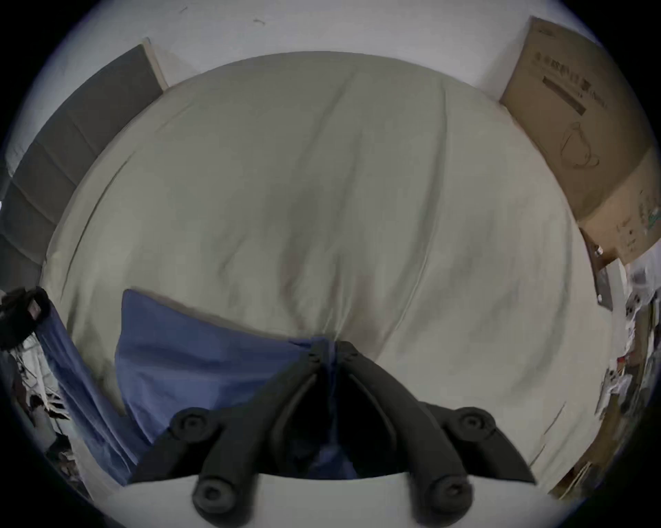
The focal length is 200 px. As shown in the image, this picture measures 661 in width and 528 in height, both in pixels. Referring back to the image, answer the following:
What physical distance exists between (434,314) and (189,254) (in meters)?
0.19

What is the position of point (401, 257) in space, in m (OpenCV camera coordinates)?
(0.050, -0.005, 0.130)

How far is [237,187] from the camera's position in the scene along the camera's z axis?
152 mm

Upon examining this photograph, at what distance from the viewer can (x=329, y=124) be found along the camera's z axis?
18.6cm

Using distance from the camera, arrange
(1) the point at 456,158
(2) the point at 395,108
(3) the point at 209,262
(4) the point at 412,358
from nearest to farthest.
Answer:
(4) the point at 412,358, (3) the point at 209,262, (1) the point at 456,158, (2) the point at 395,108

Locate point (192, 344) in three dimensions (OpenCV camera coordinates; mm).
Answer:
(-99, 58, 110)

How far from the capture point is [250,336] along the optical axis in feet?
0.37

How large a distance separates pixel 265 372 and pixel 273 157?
18.1 cm

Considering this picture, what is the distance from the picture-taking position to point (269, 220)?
0.458 feet

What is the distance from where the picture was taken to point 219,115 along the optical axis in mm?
211

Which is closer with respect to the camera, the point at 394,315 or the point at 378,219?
the point at 394,315

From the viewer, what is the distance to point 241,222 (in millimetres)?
139

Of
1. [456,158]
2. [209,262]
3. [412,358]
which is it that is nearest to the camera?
[412,358]

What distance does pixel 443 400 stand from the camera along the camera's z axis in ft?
0.31

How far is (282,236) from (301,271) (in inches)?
1.18

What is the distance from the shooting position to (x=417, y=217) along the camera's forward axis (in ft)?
0.47

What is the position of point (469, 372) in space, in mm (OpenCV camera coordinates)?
(98, 77, 101)

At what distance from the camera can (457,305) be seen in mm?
119

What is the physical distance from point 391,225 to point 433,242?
35 mm

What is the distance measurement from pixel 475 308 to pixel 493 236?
0.248ft

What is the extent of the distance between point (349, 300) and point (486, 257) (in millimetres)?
125

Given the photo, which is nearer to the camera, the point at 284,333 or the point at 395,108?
the point at 284,333

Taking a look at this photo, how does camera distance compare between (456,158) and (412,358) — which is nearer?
(412,358)
